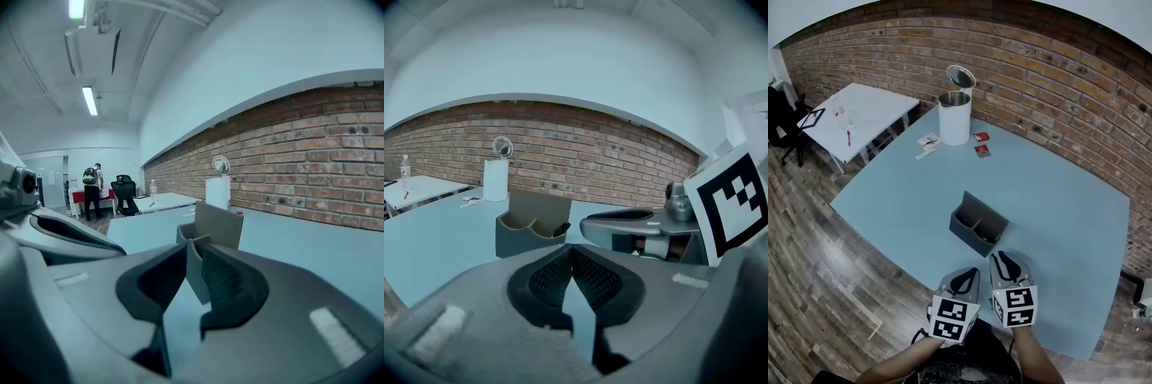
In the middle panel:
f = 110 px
- Could you estimate how far the pen holder located at (524, 231) is from the camera?
- 20.8cm.
- Who's closer to the camera, the surface at (498, 211) or the surface at (542, 100)?
- The surface at (498, 211).
- From the camera's point of view, which is nearer: the surface at (569, 290) or the surface at (608, 98)?
- The surface at (569, 290).
- nearer the camera? the surface at (476, 208) or the surface at (551, 123)
- The surface at (476, 208).
- How far is the surface at (528, 106) from where the picture was taken?
- 63.2cm.
- Find the real distance, not the image one, between the surface at (551, 123) and the pen holder located at (524, 231).
- 72.3cm.
- Give an estimate of the distance between the surface at (528, 106) and the surface at (542, 100).
- 11.7cm.
